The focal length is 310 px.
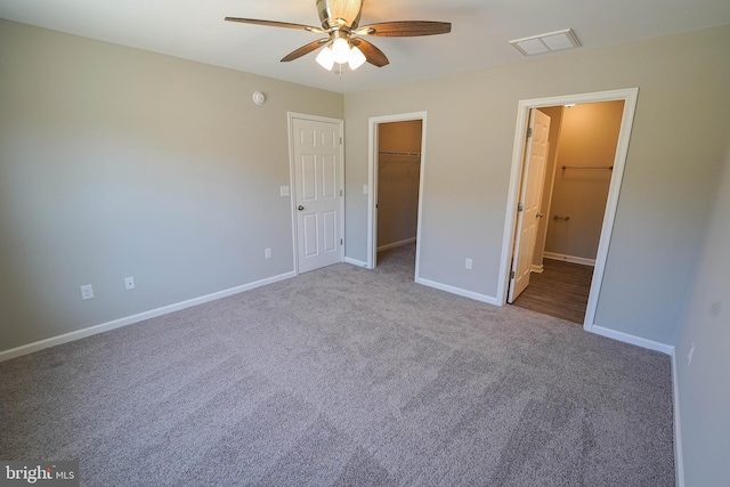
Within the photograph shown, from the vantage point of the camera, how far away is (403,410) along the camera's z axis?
1903 mm

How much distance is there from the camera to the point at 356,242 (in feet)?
15.3

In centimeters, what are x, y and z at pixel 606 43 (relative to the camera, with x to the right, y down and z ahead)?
(184, -153, 239)

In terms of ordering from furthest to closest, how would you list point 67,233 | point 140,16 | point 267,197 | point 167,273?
point 267,197 > point 167,273 > point 67,233 > point 140,16

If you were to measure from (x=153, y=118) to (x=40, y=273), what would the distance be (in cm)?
152

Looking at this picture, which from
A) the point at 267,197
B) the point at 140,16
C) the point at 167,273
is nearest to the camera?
the point at 140,16

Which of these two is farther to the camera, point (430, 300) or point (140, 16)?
point (430, 300)

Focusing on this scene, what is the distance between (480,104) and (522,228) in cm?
136

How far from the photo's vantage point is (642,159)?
242cm

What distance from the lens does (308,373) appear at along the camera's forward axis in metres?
2.24

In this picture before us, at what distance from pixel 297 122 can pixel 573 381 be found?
371cm

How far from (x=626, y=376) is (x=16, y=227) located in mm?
4536

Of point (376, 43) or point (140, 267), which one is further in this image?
point (140, 267)

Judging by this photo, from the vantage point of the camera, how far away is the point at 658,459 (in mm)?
1600

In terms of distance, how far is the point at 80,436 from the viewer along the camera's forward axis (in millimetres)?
1694

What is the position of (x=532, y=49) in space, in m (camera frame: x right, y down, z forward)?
(1.34, -1.55, 2.50)

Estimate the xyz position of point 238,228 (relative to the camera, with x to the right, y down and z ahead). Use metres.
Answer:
(-1.42, -0.17, 3.52)

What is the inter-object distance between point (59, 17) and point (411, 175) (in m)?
4.85

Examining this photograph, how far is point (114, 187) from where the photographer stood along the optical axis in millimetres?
2648

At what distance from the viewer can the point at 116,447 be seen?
163 centimetres

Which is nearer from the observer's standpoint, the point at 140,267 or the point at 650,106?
the point at 650,106

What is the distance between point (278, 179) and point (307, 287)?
4.44ft

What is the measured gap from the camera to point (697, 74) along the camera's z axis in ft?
7.08
